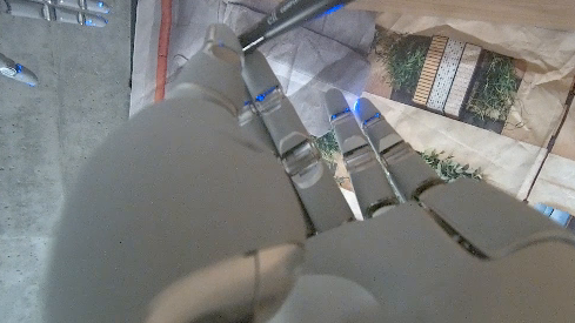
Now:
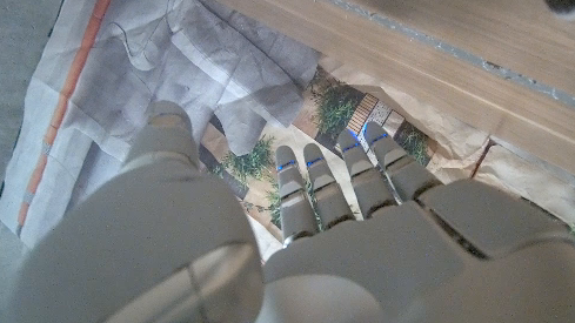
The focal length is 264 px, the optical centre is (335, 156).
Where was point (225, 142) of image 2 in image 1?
[302, 130]
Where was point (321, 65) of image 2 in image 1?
[379, 23]
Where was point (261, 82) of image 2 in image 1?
[321, 63]
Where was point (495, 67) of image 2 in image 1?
out of view
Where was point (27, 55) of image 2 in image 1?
[119, 108]
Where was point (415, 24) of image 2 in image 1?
out of view
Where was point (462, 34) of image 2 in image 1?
out of view
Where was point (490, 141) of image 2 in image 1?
out of view
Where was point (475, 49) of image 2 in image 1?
out of view
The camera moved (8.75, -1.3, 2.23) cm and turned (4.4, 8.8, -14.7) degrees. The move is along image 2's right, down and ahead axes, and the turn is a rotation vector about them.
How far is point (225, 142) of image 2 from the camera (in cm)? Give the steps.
Match in image 1: (302, 130)
Lens distortion: small
Without the rotation = (302, 130) rotated by (-4.4, -8.8, 14.7) degrees = (266, 137)
Disparity in x = 266 - 225 = 41 px
Pixels from centre = 266 - 335 = -69 px
Depth = (focal length * move right - pixels from centre * move ahead) / disparity = (264 * 8.75 - (-69) * 2.23) / 41 = (2310 - (-153.87)) / 41 = 2463.87 / 41 = 60.1 cm
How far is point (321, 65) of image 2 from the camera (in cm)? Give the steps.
Match in image 1: (379, 23)
Lens distortion: small, but non-square pixels can throw off triangulation
Depth by eye: about 53.5 cm
